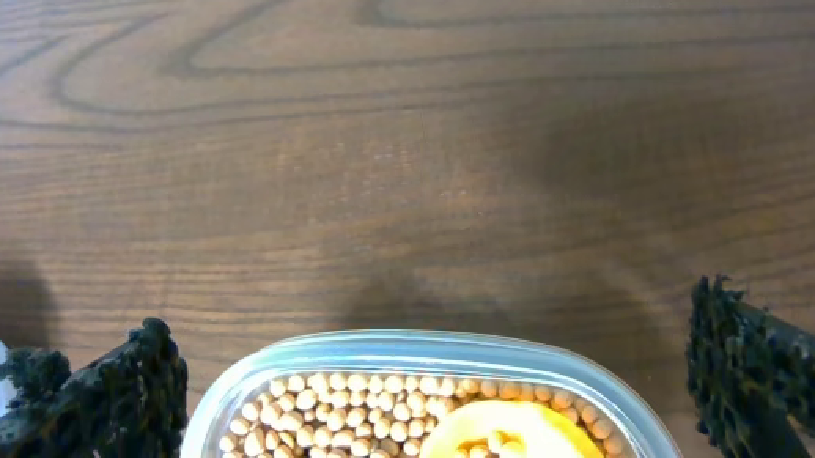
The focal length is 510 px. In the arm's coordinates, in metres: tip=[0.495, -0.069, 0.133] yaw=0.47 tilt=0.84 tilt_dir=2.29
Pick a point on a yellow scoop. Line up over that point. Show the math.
Yellow scoop: at (523, 421)
Spot straight below the gripper: (476, 366)
Offset right in the image ≈ 0.012 m
Offset up in the image ≈ -0.015 m
Image right, in the arm's axes = (cos(yaw), sin(yaw)) = (cos(0.47), sin(0.47)) = (0.892, 0.453)
Image up, in the arm's axes = (-sin(yaw), cos(yaw)) = (-0.453, 0.892)
Move = offset right * image right + offset up * image up = 0.012 * (0.892, 0.453) + (-0.015) * (-0.453, 0.892) = (0.017, -0.008) m
Goal = tip + move = (0.495, -0.069) + (0.017, -0.008) = (0.512, -0.077) m
Distance to move = sqrt(0.017^2 + (-0.008)^2) = 0.019 m
Already lined up (within 0.02 m)? 0.019 < 0.02, so yes
